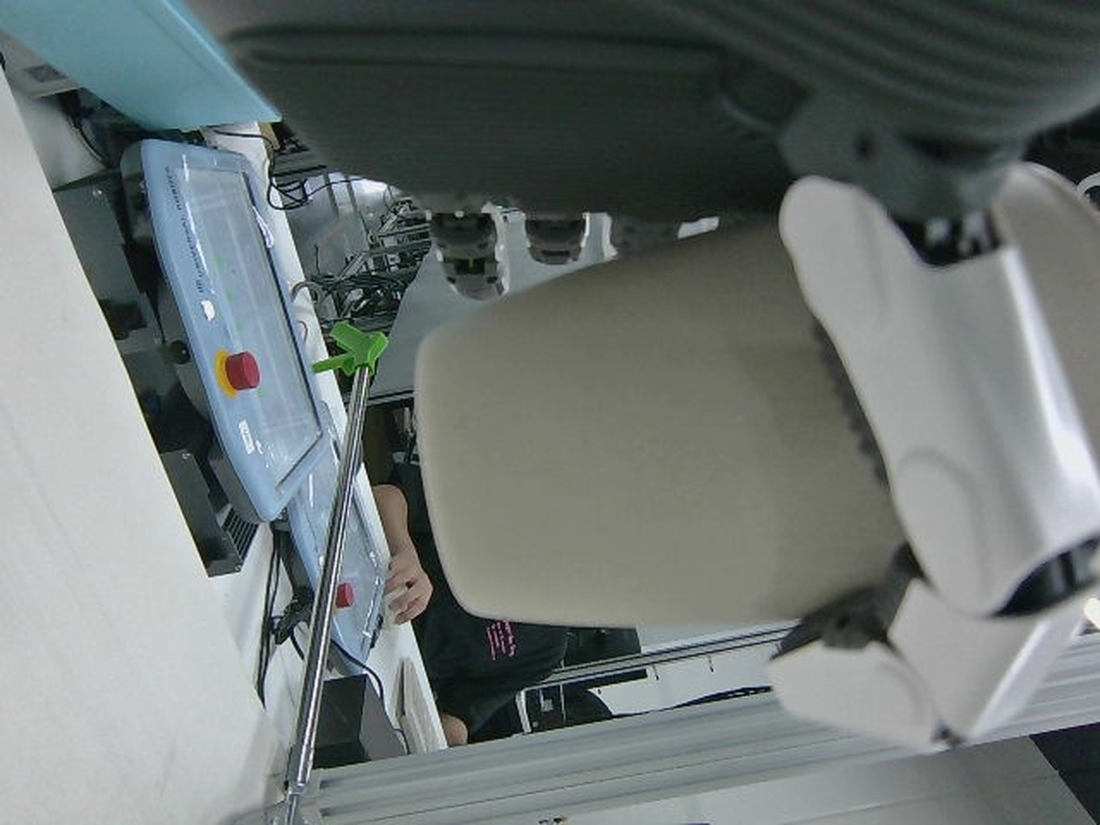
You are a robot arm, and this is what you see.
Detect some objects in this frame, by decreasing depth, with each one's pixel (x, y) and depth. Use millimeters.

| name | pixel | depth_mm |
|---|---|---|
| light blue panel | [354, 628] | 993 |
| light blue panel | [210, 217] | 634 |
| metal rod | [298, 772] | 578 |
| light blue panel | [152, 61] | 533 |

